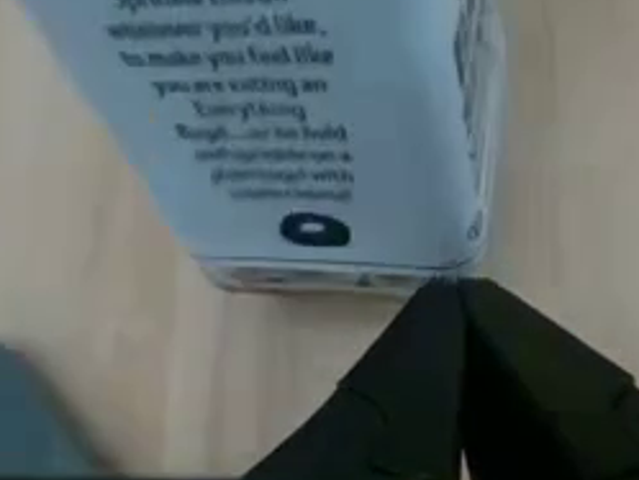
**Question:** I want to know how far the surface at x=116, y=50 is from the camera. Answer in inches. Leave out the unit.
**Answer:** 3.1

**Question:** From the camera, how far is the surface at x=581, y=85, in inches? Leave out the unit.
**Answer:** 5.3

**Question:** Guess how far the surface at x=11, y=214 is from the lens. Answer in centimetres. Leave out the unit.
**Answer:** 16.0

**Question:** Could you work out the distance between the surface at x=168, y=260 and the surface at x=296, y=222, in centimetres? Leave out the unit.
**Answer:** 5.2

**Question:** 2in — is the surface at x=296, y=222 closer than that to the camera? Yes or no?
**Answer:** no

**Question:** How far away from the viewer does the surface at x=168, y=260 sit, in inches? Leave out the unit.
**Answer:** 5.8

